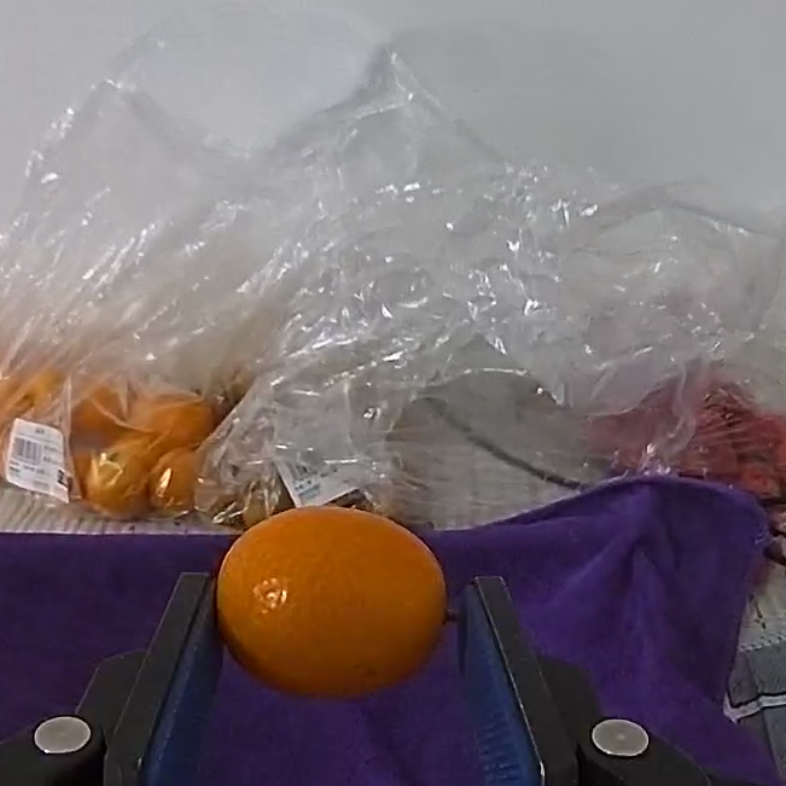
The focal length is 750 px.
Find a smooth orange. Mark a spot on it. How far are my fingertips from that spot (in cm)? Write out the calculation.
Where the fingertips would meet: pixel (346, 612), depth: about 12.9 cm
Smooth orange: pixel (331, 612), depth: about 10.3 cm
Forward = object depth - fingertip depth = 10.3 - 12.9 = -2.6 cm
Right of the fingertips: about -0.2 cm
Down from the fingertips: about -0.7 cm
Distance = sqrt(forward^2 + right^2 + down^2) = sqrt((-2.6)^2 + (-0.2)^2 + (-0.7)^2) = 2.7 cm
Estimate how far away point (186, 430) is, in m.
0.379
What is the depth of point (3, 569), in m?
0.311
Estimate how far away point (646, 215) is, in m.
0.187
